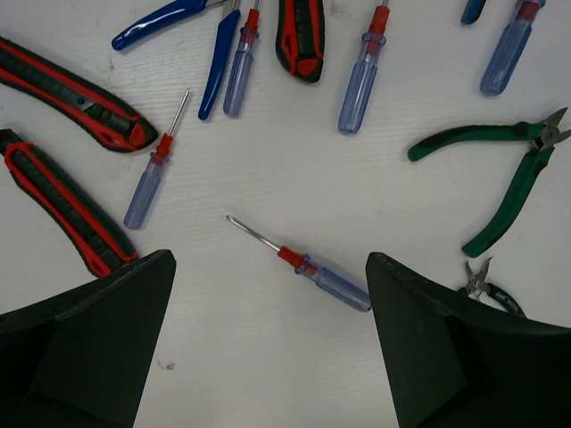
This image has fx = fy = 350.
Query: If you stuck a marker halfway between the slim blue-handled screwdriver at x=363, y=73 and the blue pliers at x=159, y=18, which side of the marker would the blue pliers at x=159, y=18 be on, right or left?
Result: left
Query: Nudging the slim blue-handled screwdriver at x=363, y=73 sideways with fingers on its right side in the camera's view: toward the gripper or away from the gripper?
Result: toward the gripper
